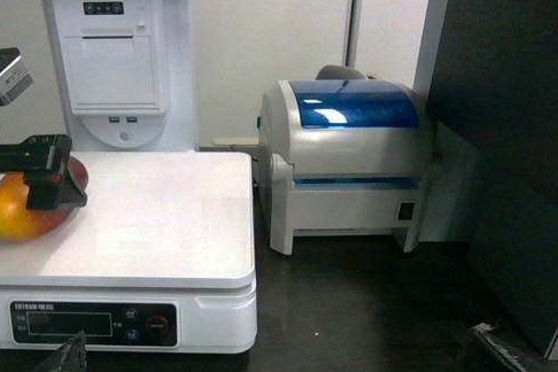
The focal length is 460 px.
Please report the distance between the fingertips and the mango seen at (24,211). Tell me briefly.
324mm, roughly.

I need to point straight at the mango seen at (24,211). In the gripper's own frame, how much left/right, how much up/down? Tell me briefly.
Move the gripper 177mm to the left and 93mm down.

